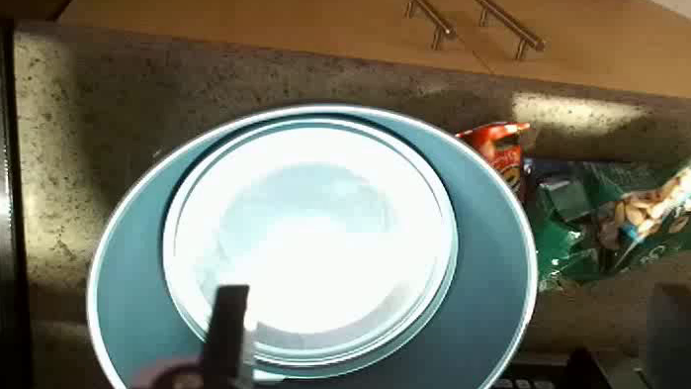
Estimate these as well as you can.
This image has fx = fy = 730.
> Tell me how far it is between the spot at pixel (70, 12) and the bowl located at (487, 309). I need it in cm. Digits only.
42.5
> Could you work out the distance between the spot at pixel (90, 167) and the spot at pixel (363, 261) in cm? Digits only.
22.0
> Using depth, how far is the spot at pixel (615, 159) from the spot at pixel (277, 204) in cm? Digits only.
27.8
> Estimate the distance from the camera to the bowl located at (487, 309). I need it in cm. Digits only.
53.5
